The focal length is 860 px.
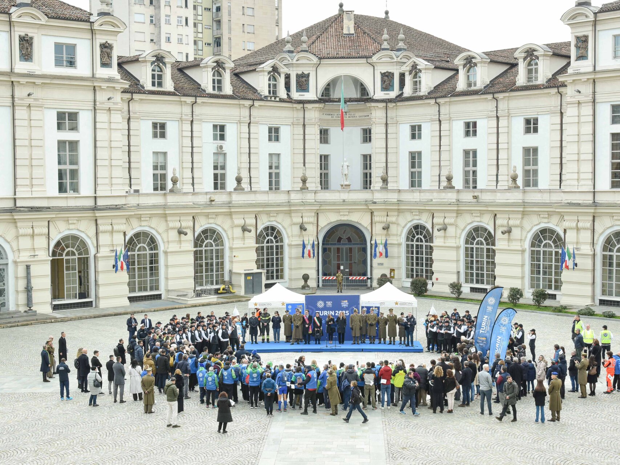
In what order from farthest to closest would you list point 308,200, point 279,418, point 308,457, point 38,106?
point 308,200, point 38,106, point 279,418, point 308,457

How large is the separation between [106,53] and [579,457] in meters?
36.1

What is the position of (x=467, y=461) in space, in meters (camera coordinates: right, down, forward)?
(4.35, 6.30, 23.78)

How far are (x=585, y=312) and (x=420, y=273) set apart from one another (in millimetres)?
13701

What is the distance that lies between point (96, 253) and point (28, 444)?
82.7 feet

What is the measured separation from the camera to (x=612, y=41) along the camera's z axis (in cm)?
4827

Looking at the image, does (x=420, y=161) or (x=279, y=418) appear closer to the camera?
(x=279, y=418)

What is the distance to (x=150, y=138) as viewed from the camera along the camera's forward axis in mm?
53817

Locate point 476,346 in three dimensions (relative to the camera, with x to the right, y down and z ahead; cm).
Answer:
(683, 468, 3536)

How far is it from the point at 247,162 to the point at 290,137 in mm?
3906

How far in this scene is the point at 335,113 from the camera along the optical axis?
2402 inches

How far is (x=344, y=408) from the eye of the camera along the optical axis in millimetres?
29069

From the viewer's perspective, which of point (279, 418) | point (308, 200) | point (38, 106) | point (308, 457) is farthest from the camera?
point (308, 200)

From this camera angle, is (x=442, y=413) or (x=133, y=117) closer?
(x=442, y=413)

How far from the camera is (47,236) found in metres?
47.7

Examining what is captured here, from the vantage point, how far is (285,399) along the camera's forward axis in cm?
2910

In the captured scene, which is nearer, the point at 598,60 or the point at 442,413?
the point at 442,413

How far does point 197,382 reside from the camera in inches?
1257

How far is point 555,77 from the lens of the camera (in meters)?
53.0

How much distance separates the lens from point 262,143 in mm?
58425

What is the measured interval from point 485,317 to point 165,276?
24.4 meters

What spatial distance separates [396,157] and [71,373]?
31596 mm

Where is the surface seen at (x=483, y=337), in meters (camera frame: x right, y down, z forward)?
(7.03, 4.26, 34.99)
